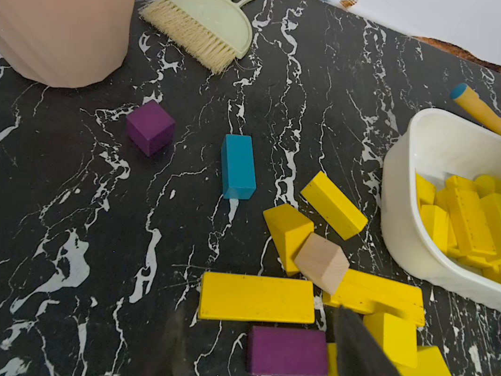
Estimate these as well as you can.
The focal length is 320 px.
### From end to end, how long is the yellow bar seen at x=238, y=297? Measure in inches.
It comes to about 3.5 inches.

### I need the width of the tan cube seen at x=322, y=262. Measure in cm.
Somewhere near 3.9 centimeters.

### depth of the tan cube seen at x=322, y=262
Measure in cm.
The camera is 24.7 centimeters from the tan cube seen at x=322, y=262.

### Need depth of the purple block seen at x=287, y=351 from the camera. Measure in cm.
Close to 23.0 centimeters.

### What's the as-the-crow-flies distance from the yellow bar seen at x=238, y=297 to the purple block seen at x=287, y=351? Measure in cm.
Straight line: 5.1 centimeters.

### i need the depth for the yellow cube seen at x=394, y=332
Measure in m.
That's 0.243 meters.

